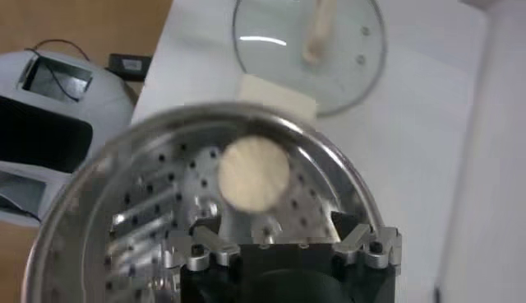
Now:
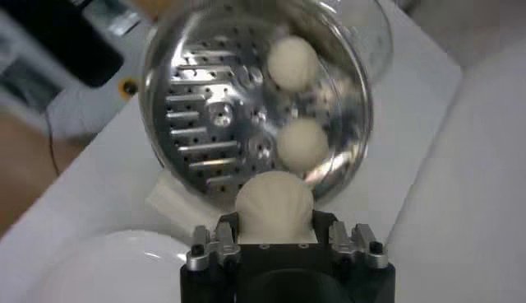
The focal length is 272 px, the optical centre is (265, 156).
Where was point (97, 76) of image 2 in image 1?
[73, 156]
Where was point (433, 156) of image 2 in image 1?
[472, 151]
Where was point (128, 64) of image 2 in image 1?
[98, 129]
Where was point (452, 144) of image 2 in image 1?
[495, 134]
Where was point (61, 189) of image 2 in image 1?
out of view
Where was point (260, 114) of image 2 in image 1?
hidden
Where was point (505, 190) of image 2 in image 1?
out of view
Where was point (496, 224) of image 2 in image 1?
out of view
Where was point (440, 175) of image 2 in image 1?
[488, 183]
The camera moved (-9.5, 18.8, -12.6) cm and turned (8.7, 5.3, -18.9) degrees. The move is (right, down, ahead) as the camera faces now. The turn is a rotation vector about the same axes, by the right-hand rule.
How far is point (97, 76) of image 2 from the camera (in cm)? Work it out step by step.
In image 1: (73, 156)
Lens distortion: small
Without the rotation = (73, 156) rotated by (-8.7, -5.3, 18.9) degrees = (39, 127)
Parallax in x = 39 - 97 = -58 px
Pixels from centre = 39 - 265 = -226 px
Depth = (focal length · move right - pixels from centre · move ahead) / parallax = (272 · (-9.5) - (-226) · (-12.6)) / (-58) = (-2584 - 2847.6) / (-58) = -5431.6 / (-58) = 93.6 cm
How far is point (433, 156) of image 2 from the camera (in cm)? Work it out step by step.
In image 1: (472, 151)
Lens distortion: small
Without the rotation = (472, 151) rotated by (-8.7, -5.3, 18.9) degrees = (424, 252)
Parallax in y = 252 - 156 = 96 px
Pixels from centre = 252 - 156 = 96 px
Depth = (focal length · move down - pixels from centre · move ahead) / parallax = (272 · 18.8 - 96 · (-12.6)) / 96 = (5113.6 - (-1209.6)) / 96 = 6323.2 / 96 = 65.9 cm
